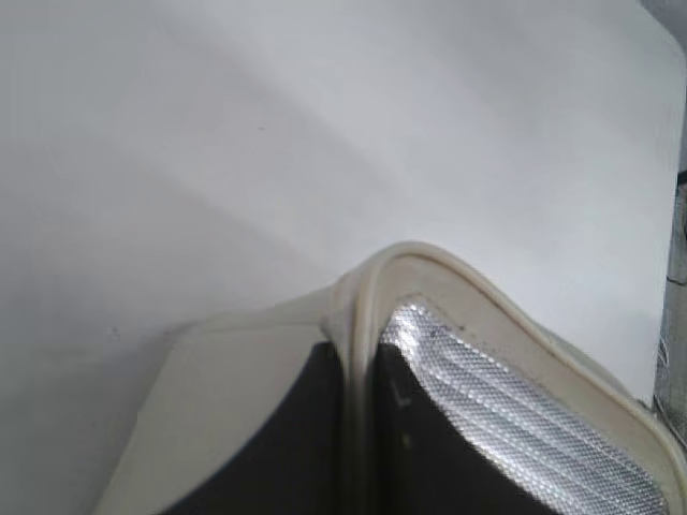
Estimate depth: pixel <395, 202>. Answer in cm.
Depth: 31.7 cm.

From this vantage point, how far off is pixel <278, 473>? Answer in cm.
7.0 cm from the camera.

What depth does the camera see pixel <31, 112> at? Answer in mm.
Maybe 233 mm.

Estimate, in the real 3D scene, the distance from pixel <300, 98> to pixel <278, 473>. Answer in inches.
It's about 10.2 in.

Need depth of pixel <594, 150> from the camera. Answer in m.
Estimated at 0.429 m.

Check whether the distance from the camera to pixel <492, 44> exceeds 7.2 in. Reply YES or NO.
YES

